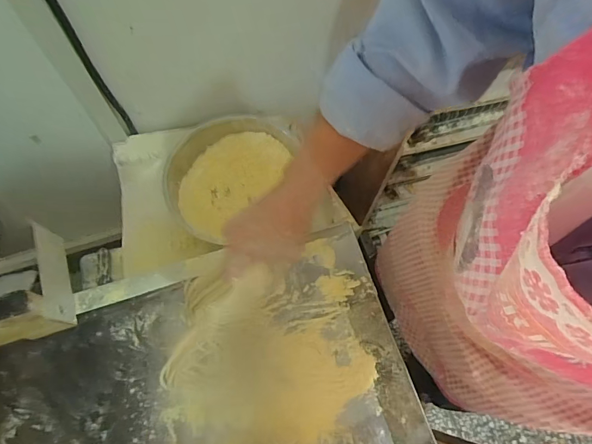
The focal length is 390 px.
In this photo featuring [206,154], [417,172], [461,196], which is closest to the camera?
[461,196]

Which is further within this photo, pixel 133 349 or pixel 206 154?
pixel 206 154

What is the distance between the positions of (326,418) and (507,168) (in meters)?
0.49

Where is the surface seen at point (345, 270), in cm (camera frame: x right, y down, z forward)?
(8.3, 8.0, 64.5)

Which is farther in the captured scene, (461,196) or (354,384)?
(354,384)

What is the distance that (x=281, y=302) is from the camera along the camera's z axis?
0.64m

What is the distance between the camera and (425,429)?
22.16 inches

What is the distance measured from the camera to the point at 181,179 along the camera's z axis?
0.74 metres

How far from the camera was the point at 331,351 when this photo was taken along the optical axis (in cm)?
61.9

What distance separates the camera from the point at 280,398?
0.60m

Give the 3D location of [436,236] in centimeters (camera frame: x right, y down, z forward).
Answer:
(20.7, 2.1, 57.2)

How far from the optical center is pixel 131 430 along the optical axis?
57.5cm

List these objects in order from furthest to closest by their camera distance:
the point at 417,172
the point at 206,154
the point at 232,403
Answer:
the point at 417,172, the point at 206,154, the point at 232,403

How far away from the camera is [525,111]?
0.23 metres

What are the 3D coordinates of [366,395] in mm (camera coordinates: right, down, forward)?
(108, 267, 598)

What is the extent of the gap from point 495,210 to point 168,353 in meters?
0.54

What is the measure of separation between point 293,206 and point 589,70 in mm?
228

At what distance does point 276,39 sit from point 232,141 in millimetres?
216

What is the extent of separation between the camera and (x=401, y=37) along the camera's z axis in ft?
0.97

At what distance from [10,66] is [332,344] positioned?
63.4 cm

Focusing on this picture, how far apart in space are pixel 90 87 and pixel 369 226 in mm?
890

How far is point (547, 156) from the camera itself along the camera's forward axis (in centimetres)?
19.9

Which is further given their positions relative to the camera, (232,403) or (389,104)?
(232,403)
